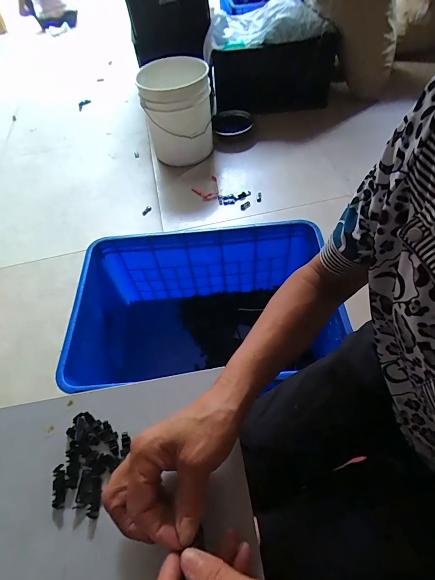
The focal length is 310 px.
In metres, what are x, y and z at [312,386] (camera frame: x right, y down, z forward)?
(0.128, 0.129, 0.418)

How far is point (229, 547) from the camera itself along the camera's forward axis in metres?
0.230

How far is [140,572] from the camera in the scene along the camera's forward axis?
263 millimetres

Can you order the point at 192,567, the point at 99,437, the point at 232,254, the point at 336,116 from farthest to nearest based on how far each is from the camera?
1. the point at 336,116
2. the point at 232,254
3. the point at 99,437
4. the point at 192,567

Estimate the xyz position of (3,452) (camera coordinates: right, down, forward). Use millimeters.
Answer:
(-218, 165, 317)

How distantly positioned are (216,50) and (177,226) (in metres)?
0.762

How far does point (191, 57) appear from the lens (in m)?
1.326

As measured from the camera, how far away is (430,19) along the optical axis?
5.508 feet

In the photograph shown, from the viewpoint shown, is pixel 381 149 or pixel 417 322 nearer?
pixel 417 322

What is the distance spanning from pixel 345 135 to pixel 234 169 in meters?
0.582

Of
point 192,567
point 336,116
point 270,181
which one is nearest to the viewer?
point 192,567

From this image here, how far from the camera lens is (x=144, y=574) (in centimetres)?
26.3

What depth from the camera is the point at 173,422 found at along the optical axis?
9.39 inches

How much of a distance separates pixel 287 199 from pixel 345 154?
39.0cm

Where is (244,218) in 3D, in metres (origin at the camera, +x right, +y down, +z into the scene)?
(0.114, -0.297, 1.298)

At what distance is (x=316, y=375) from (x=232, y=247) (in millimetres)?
499

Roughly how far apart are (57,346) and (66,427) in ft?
2.762

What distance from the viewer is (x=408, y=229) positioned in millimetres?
249

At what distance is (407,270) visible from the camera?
0.266m

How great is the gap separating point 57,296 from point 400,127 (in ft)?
3.907

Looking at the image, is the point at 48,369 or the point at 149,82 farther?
the point at 149,82

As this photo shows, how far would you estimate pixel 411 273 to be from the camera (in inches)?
10.35

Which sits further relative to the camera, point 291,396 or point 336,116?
point 336,116
